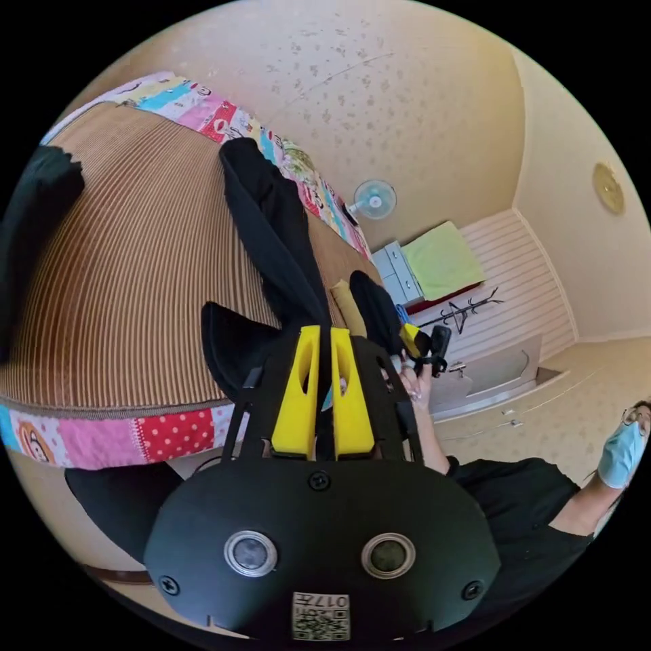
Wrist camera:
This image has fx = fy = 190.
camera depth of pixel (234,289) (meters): 0.38
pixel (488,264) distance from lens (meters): 1.97
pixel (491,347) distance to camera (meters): 1.97
